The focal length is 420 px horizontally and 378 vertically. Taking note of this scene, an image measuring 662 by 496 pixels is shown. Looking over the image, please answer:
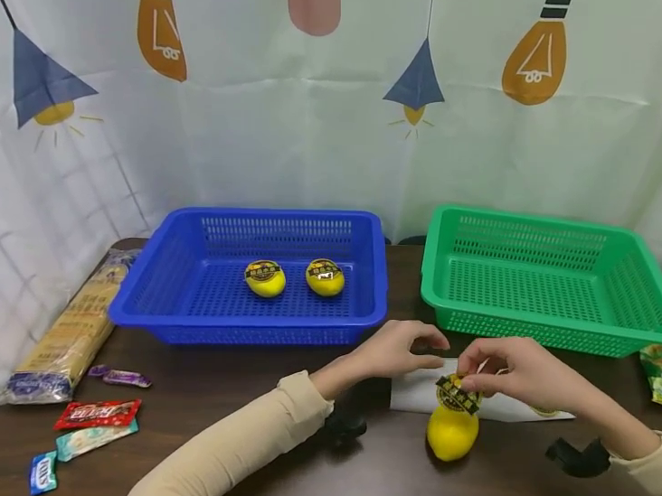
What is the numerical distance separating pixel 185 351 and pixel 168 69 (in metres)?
0.46

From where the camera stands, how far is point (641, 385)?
0.56 m

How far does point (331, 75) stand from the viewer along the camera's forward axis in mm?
647

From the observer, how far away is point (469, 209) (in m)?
0.72

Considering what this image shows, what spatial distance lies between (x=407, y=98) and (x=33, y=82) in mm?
501

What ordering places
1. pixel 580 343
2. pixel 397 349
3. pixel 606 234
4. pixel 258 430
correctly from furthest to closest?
1. pixel 606 234
2. pixel 580 343
3. pixel 397 349
4. pixel 258 430

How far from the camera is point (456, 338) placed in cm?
62.7

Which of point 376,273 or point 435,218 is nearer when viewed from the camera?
point 376,273

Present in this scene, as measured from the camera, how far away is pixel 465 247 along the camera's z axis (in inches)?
30.30

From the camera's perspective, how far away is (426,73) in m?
0.59

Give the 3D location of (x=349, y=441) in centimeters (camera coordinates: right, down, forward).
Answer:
(2.3, 26.0, 50.0)

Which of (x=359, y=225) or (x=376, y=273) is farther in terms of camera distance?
(x=359, y=225)

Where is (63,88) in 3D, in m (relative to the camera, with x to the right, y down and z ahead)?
(-0.373, -0.249, 0.637)

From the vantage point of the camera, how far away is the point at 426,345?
0.57m

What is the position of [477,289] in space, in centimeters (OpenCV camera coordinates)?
(25.3, 8.0, 70.0)

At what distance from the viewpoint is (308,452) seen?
1.648ft

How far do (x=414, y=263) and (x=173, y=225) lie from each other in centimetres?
40.4

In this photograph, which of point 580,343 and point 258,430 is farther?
point 580,343

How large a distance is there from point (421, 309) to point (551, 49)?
0.47 m

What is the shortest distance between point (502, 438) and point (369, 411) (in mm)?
168

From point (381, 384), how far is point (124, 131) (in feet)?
1.96

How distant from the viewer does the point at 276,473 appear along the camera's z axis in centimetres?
49.9

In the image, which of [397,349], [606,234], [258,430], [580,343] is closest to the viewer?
[258,430]
